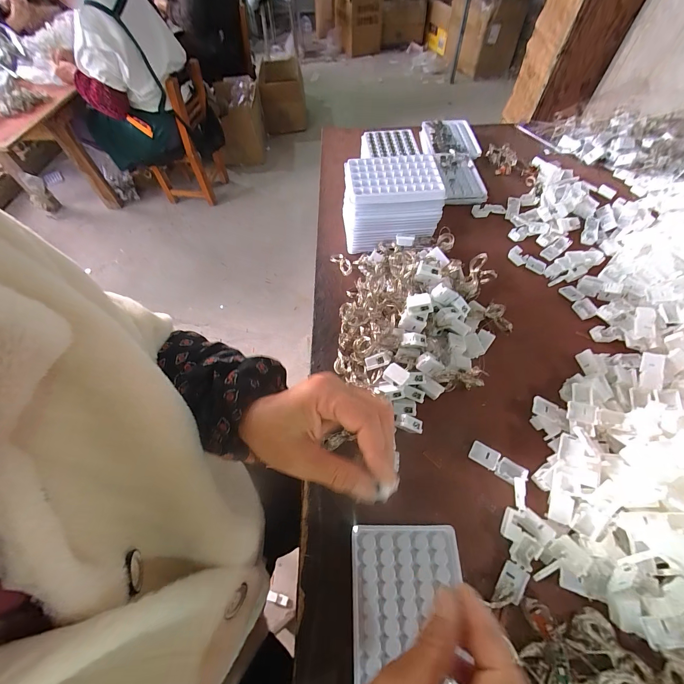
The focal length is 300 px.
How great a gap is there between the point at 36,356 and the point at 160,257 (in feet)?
5.34

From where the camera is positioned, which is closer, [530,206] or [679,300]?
[679,300]

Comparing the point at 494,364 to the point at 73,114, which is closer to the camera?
the point at 494,364

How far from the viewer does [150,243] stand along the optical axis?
156.9 centimetres

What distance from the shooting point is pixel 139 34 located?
1211mm

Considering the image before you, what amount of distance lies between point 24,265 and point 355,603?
33.8 cm

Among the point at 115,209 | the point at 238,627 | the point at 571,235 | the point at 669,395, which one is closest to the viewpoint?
the point at 238,627

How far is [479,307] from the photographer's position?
1.312 feet

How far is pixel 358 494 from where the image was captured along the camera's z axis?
0.21 meters

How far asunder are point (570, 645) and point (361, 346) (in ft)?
1.00

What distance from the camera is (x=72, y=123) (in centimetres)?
139.4

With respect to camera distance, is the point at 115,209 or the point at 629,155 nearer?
the point at 629,155

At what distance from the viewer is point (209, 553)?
0.22m

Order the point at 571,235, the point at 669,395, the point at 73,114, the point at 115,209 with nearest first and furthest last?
the point at 669,395, the point at 571,235, the point at 73,114, the point at 115,209

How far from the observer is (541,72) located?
3.438 ft

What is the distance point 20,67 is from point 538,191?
7.012ft

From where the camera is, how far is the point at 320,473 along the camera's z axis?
209mm

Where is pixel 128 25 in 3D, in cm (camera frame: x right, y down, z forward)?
(-84.6, -125.5, 120.2)

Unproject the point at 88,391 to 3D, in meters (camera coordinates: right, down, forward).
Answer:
(-0.151, 0.029, 0.181)

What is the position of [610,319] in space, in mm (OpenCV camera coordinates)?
(348, -29, 393)

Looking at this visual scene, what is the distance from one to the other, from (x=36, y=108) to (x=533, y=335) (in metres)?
1.93

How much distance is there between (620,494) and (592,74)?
140.8cm

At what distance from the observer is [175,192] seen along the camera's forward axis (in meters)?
1.68
